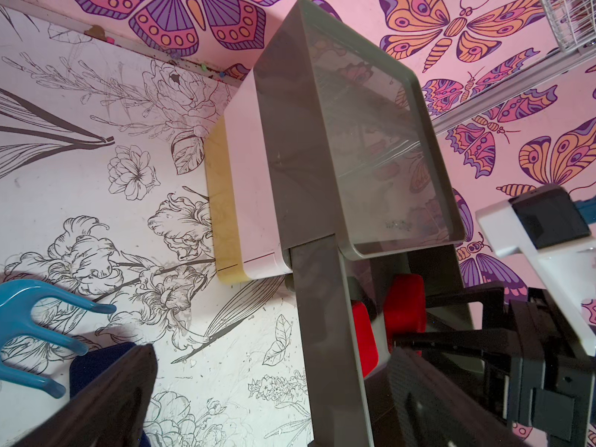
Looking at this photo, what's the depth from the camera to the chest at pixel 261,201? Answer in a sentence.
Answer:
From the viewpoint of this photo, the chest at pixel 261,201 is 239 millimetres away.
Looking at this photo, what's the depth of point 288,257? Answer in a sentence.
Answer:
From the viewpoint of this photo, point 288,257 is 217 millimetres away.
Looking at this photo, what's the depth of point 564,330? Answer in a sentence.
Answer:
From the viewpoint of this photo, point 564,330 is 184 millimetres away.
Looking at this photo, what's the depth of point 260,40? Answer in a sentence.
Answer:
From the viewpoint of this photo, point 260,40 is 391 millimetres away.
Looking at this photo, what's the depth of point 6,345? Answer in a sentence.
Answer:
From the viewpoint of this photo, point 6,345 is 190 millimetres away.
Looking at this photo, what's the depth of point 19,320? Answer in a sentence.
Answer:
From the viewpoint of this photo, point 19,320 is 194 millimetres away.
